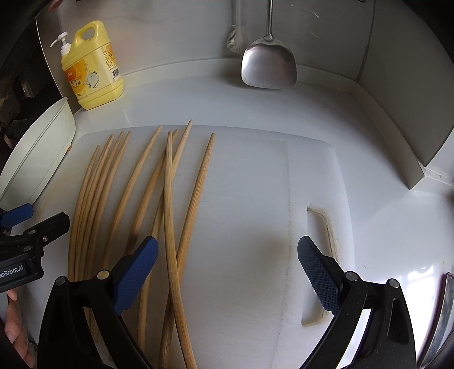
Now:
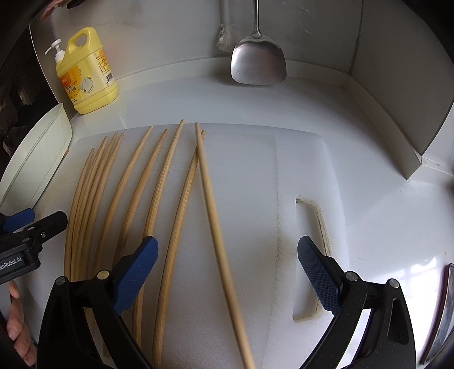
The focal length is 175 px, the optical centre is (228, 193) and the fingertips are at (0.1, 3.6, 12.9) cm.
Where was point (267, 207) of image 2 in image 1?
[278, 213]
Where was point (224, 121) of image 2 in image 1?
[233, 124]
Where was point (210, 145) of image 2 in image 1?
[220, 148]
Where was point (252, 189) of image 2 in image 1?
[264, 195]
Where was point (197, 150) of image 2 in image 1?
[207, 152]
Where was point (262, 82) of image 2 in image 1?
[272, 86]
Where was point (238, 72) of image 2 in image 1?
[248, 74]
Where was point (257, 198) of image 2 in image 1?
[269, 205]
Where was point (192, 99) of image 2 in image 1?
[201, 99]
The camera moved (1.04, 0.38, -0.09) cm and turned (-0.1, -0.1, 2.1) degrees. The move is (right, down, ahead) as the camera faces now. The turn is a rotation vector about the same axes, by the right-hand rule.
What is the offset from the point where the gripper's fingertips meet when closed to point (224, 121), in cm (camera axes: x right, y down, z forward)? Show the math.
Match in image 1: (233, 124)
Lens distortion: small
Corrected for the turn = (233, 124) rotated by (0.1, 0.1, -2.1) degrees = (231, 124)
Shift in x = 231 - 224 = 7 px, too small to triangulate
Estimated depth: about 20.9 cm
Right of the camera: about -0.5 cm
Down from the camera: about -9.2 cm
Offset = (right, down, depth) - fingertips = (-0.5, -9.2, 20.9) - (0.1, 3.6, 12.9) = (-0.6, -12.8, 8.0) cm
Between the fingers? no
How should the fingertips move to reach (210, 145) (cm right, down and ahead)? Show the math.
Match in image 1: (220, 148)
Lens distortion: small
Corrected for the turn = (220, 148) rotated by (0.1, 0.1, -2.1) degrees = (219, 148)
Shift in x = 219 - 210 = 9 px, too small to triangulate
Estimated depth: about 17.2 cm
Right of the camera = (x - centre x) * depth / focal length = (210 - 228) * 17.2 / 175 = -1.8 cm
Down from the camera = (y - centre y) * depth / focal length = (145 - 193) * 17.2 / 175 = -4.7 cm
Offset = (right, down, depth) - fingertips = (-1.8, -4.7, 17.2) - (0.1, 3.6, 12.9) = (-1.9, -8.3, 4.3) cm
Between the fingers? no
